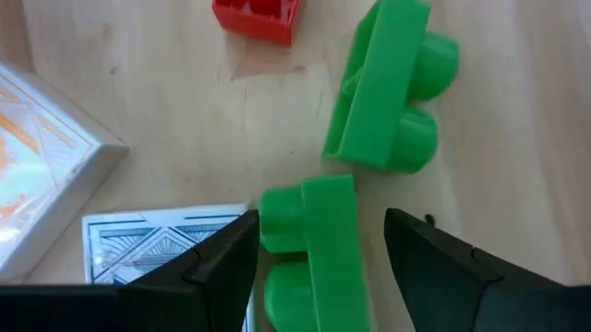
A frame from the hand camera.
Who's closer to the camera, point [472, 112] or the green brick located at [314, 244]?
The green brick located at [314, 244] is nearer the lens.
Where along the depth axis is the white-blue card pack located at [162, 248], counting from the camera? Answer in m.
0.116 meters, roughly.
Which has the lower depth value, the red brick located at [258, 17] or point [503, 109]?
The red brick located at [258, 17], I think.
So how far away from us is point [507, 219] in this picture? Answer in m.
About 0.136 meters from the camera.
What distance separates point [219, 135] from the camera? Answer in m.
It's roughly 0.134 meters from the lens.
how far the red brick located at [258, 17] from the green brick located at [314, 244]
Answer in m.
Just about 0.087 meters.
0.26 meters — is point [153, 53] closer than that to the camera?
yes
Point [42, 270]: more than 0.3 meters from the lens or not?
no
